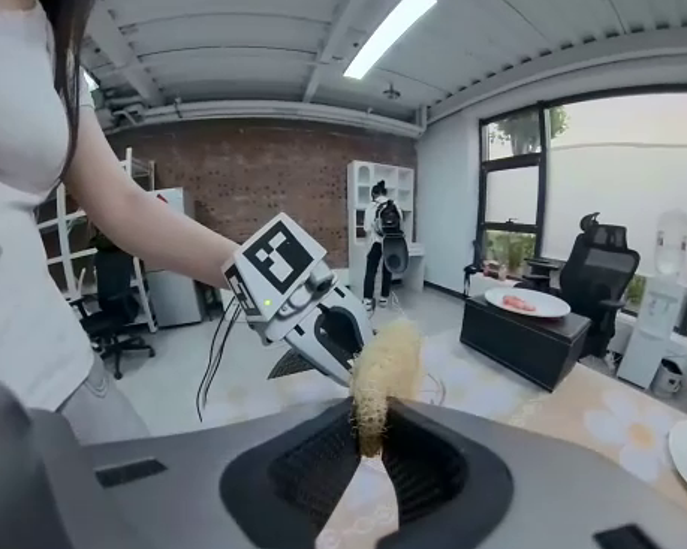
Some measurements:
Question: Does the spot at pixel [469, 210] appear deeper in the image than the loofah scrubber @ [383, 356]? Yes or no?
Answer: Yes.

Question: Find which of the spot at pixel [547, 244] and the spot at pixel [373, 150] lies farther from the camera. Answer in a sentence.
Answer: In this photo, of the spot at pixel [547, 244] and the spot at pixel [373, 150], the more distant one is the spot at pixel [373, 150].

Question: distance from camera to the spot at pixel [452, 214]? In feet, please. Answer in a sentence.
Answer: The spot at pixel [452, 214] appears at a camera distance of 9.7 ft.

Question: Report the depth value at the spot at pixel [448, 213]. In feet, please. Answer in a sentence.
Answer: Seen from the camera, the spot at pixel [448, 213] lies at a depth of 10.0 ft.

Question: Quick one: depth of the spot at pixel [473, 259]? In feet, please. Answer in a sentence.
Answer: From the lens, the spot at pixel [473, 259] is about 9.4 ft away.

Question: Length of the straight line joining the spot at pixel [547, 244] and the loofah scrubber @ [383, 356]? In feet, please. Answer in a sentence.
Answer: The distance of the spot at pixel [547, 244] from the loofah scrubber @ [383, 356] is about 9.6 ft.

